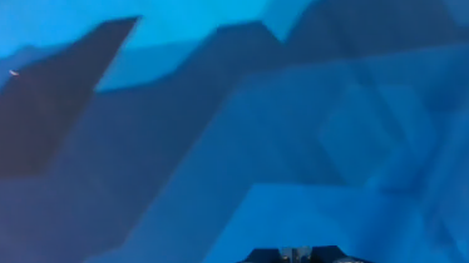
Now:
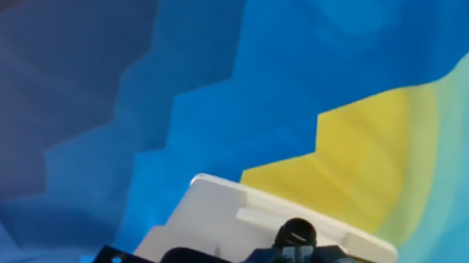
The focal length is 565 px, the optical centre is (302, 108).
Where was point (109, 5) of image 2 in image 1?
[99, 204]
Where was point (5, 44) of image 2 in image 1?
out of view
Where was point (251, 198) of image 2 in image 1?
out of view
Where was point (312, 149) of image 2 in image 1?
out of view
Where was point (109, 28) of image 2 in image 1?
[91, 222]
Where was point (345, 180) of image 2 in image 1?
out of view
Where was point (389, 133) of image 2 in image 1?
out of view
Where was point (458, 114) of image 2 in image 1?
out of view
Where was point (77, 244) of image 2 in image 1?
out of view
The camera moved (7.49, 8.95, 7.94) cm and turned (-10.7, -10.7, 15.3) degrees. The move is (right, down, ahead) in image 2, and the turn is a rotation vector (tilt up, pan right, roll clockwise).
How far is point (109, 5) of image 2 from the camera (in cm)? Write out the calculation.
Match in image 1: (99, 204)
Lens distortion: small
Corrected for the turn = (99, 204) rotated by (10.7, 10.7, -15.3) degrees = (230, 130)
Parallax in y = 130 − 5 = 125 px
Pixels from centre = 130 − 108 = 22 px
Depth = (focal length × move down − pixels from centre × move ahead) ÷ parallax = (565 × 8.95 − 22 × 7.94) ÷ 125 = (5056.75 − 174.68) ÷ 125 = 4882.07 ÷ 125 = 39.1 cm
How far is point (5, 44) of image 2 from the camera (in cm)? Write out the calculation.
Match in image 1: out of view, so can't triangulate
Depth by eye ≈ 42.2 cm
